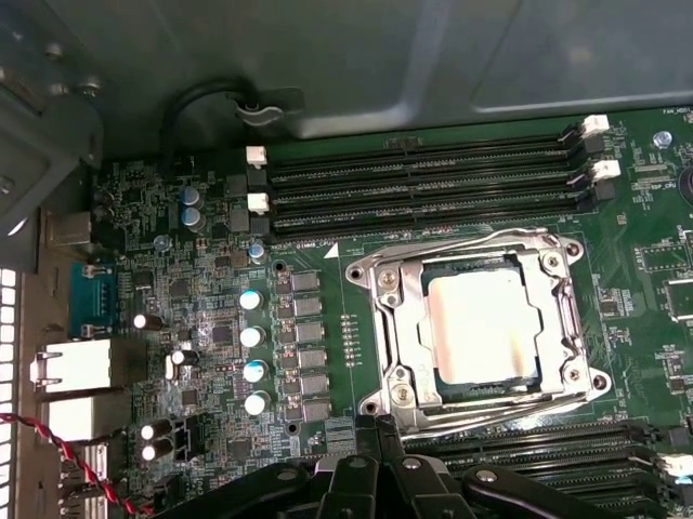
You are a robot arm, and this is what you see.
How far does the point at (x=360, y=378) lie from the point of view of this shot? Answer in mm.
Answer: Roughly 175 millimetres.
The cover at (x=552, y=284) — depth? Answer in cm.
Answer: I'd estimate 17.8 centimetres.
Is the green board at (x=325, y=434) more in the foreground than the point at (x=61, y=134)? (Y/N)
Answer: N
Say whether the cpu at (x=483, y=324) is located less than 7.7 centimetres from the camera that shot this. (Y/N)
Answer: N
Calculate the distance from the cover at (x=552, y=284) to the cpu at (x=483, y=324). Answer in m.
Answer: They're about 0.036 metres apart.
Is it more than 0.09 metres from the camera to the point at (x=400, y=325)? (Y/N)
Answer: Y
